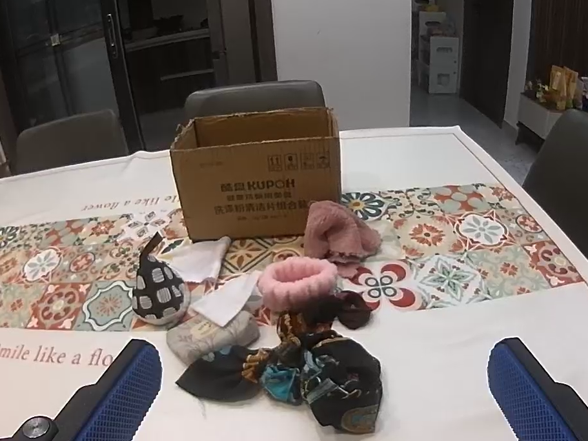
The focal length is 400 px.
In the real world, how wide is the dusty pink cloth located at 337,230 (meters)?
0.073
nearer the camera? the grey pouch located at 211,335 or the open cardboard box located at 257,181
grey pouch
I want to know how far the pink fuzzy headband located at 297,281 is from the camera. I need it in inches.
17.2
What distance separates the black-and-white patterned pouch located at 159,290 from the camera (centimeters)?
43.7
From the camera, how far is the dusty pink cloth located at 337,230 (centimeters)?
53.1
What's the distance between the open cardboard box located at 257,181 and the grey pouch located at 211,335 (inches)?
8.7
